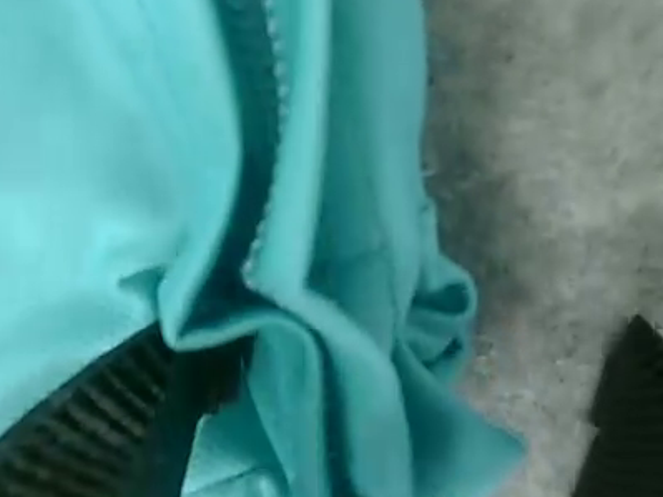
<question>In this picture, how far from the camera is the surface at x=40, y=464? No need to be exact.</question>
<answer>4 in</answer>
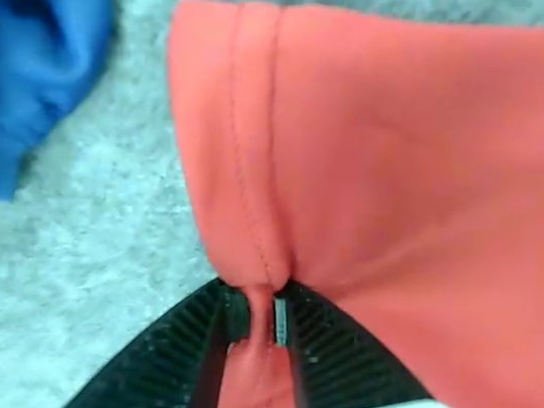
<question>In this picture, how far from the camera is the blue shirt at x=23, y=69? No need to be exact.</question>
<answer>3 in</answer>
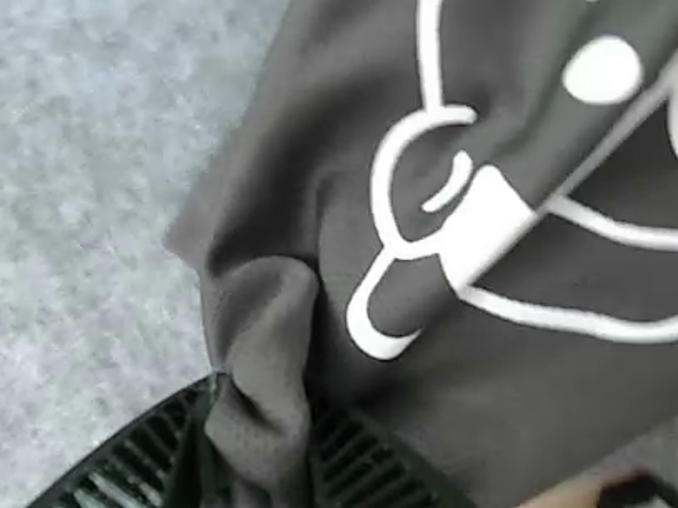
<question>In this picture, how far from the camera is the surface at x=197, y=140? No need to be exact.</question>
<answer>7 in</answer>
